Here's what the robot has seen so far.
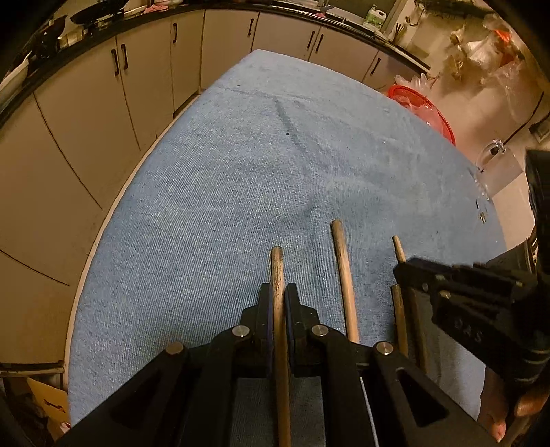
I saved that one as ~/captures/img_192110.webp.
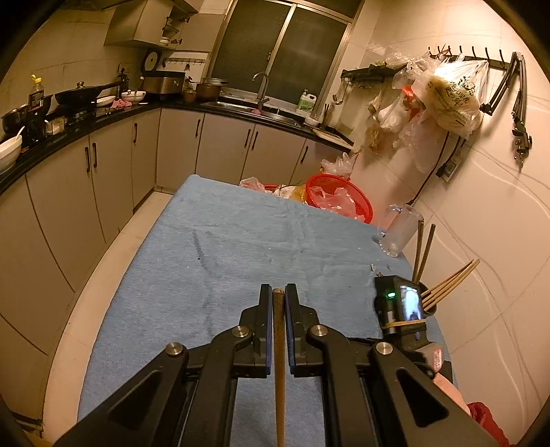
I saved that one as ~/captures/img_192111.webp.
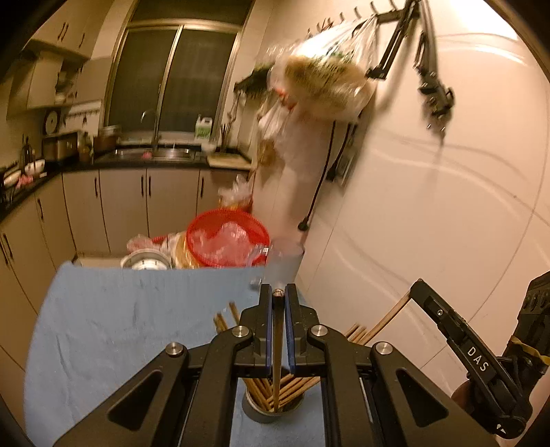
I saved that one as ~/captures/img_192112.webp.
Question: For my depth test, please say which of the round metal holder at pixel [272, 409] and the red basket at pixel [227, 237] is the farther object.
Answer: the red basket

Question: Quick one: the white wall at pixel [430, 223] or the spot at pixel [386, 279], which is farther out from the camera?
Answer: the spot at pixel [386, 279]

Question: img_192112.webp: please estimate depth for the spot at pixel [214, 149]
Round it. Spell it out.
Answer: one hundred fifty-three centimetres

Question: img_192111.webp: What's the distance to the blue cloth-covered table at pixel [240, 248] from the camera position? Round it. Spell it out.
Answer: forty centimetres

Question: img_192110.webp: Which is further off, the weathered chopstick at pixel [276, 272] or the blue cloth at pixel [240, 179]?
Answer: the blue cloth

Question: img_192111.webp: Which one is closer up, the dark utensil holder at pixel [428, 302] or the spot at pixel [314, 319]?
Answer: the spot at pixel [314, 319]

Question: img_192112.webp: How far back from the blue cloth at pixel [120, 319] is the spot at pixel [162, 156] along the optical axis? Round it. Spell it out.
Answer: eighty-nine centimetres

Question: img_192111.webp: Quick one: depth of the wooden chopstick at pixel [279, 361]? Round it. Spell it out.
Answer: eleven centimetres

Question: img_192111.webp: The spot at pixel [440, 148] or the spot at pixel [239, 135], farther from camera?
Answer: the spot at pixel [239, 135]

